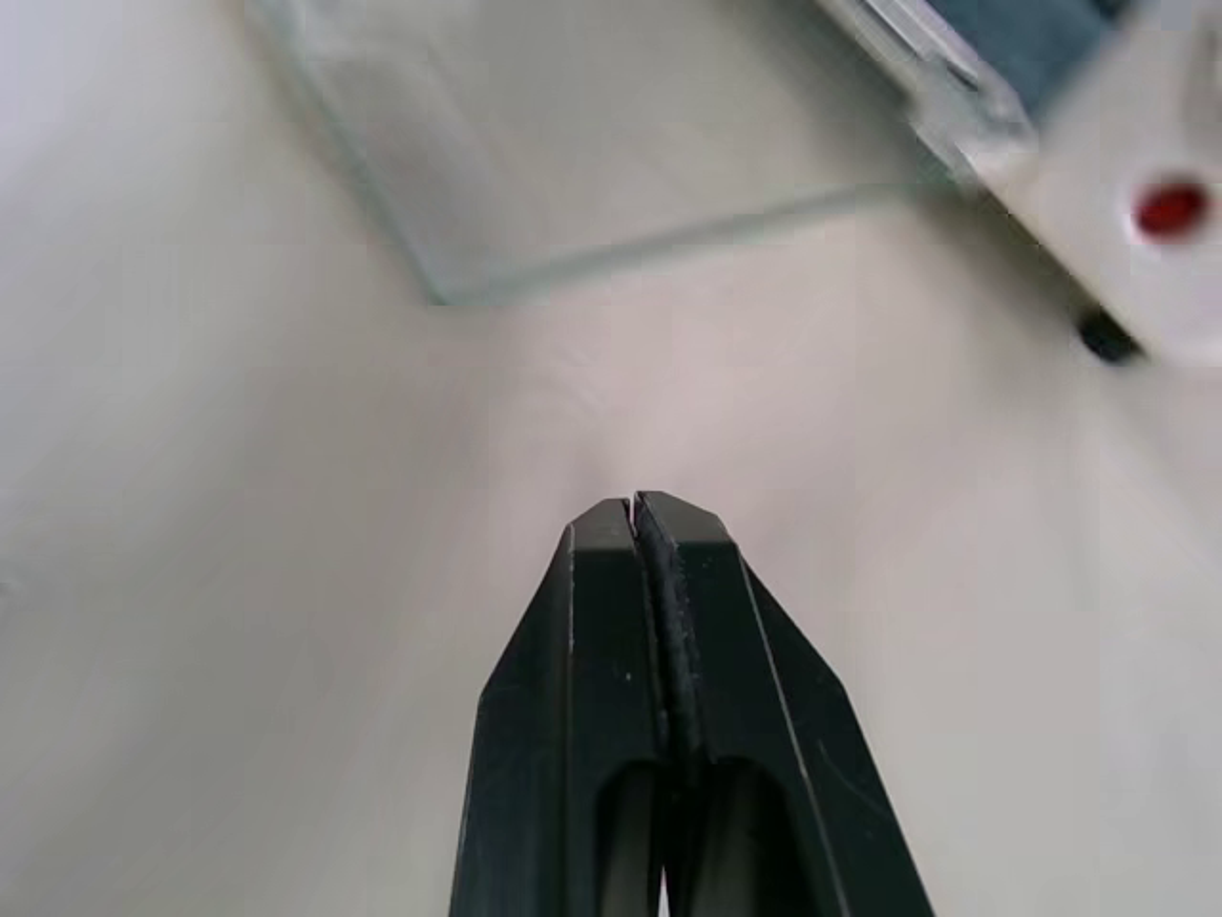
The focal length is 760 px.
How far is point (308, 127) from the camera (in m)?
0.171
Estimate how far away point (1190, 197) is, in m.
0.151
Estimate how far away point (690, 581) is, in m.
0.069
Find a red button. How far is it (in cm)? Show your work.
Pixel: (1173, 209)
Endpoints: (1173, 182), (1173, 241)
Size in pixels = 241 - 182 = 59 px
Actual size ~ 1.2 cm
Distance from the camera = focal length * actual size / size in pixels = 760 * 1.2 / 59 = 15.5 cm
